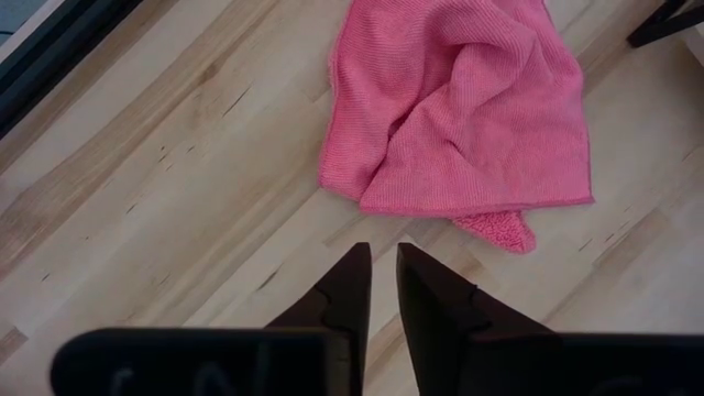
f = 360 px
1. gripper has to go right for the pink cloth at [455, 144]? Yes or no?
Yes.
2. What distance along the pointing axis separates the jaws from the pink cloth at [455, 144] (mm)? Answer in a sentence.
The forward distance from the fingertips along the tool axis to the pink cloth at [455, 144] is 150 millimeters.
